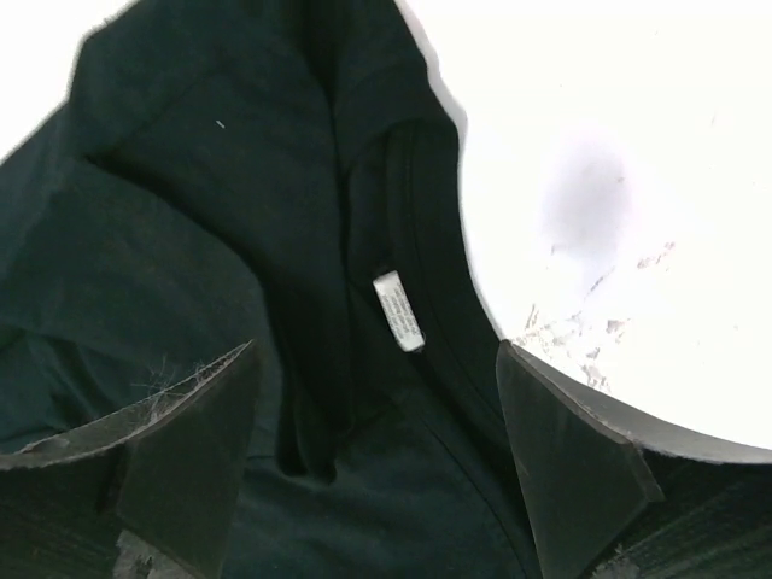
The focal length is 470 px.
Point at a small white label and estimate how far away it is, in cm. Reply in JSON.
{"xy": [390, 290], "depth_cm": 19.6}
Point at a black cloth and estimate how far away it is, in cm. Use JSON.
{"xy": [245, 157], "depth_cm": 21.2}
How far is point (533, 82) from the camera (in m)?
0.17
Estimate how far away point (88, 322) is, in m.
0.25
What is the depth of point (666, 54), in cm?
15.3
